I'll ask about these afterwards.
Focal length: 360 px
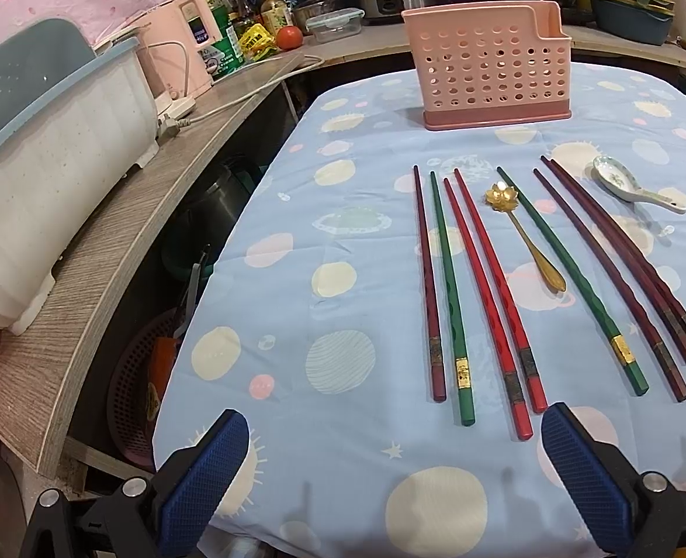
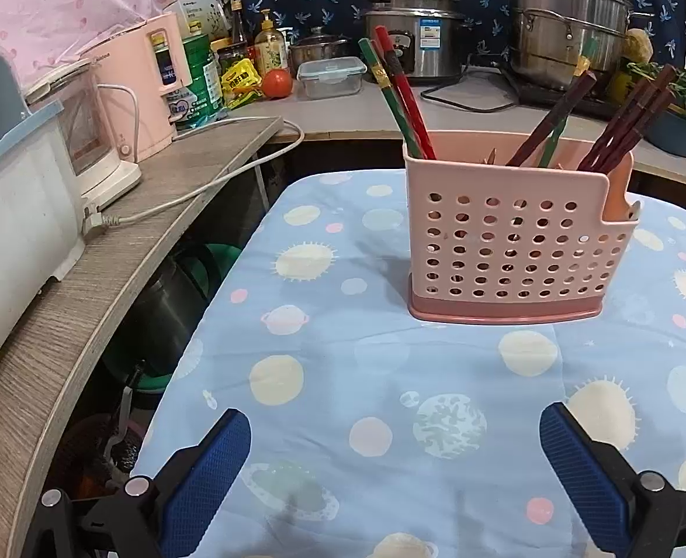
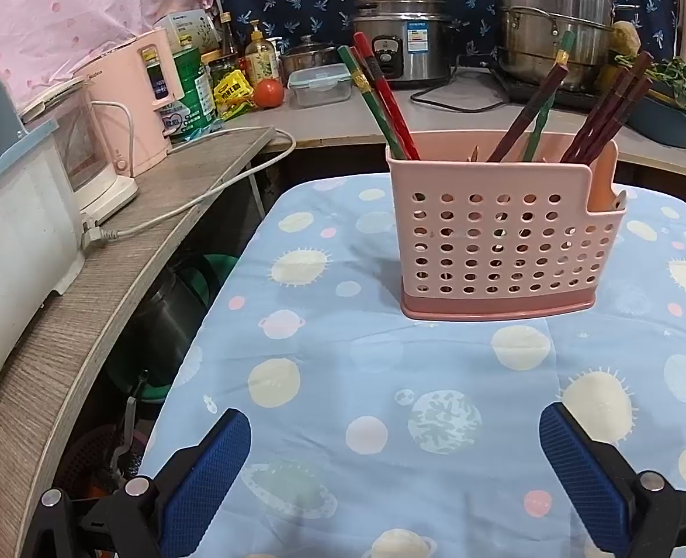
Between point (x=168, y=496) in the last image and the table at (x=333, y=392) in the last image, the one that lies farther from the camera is the table at (x=333, y=392) in the last image.
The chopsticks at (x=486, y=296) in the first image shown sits 22.2 cm from the camera.
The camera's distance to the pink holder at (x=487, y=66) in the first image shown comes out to 32.2 cm.
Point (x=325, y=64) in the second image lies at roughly 73.8 cm from the camera.
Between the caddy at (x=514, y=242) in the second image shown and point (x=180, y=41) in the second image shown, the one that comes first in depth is the caddy at (x=514, y=242) in the second image shown.
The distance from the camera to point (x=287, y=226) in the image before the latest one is 44.2 cm.
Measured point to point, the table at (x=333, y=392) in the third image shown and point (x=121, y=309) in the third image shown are 21.2 cm apart.
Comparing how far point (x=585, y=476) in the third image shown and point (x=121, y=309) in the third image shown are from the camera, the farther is point (x=121, y=309) in the third image shown.
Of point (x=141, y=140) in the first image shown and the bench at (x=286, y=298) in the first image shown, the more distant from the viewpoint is point (x=141, y=140) in the first image shown.
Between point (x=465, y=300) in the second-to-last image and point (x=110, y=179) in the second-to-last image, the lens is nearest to point (x=465, y=300) in the second-to-last image.
